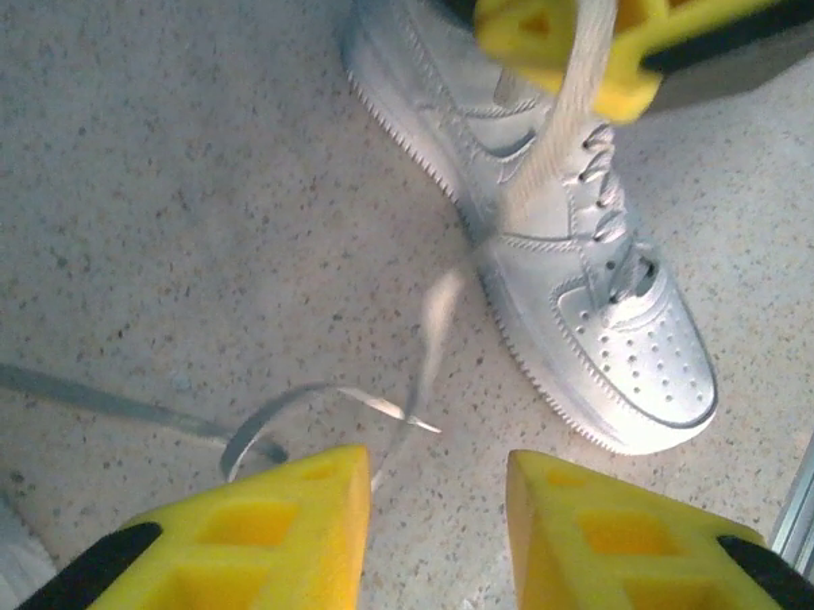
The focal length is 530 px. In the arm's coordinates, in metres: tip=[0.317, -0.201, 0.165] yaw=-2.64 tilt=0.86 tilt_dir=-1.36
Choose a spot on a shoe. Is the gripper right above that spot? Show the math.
Shoe: pixel (595, 320)
Spot straight below the gripper: (331, 471)
Gap right in the picture ≈ 0.099 m
Gap up in the picture ≈ 0.062 m
Picture right, in the arm's axes = (cos(yaw), sin(yaw)) = (cos(-2.64), sin(-2.64)) = (-0.877, -0.481)
Picture up, in the arm's axes = (-sin(yaw), cos(yaw)) = (0.481, -0.877)
Move = gap right × picture right + gap up × picture up = 0.099 × (-0.877, -0.481) + 0.062 × (0.481, -0.877) = (-0.057, -0.102) m
Target = tip + move = (0.317, -0.201) + (-0.057, -0.102) = (0.260, -0.303) m
Distance to move = √((-0.057)² + (-0.102)²) = 0.117 m
Lined up (within 0.02 m)? 0.117 ≥ 0.02, so no
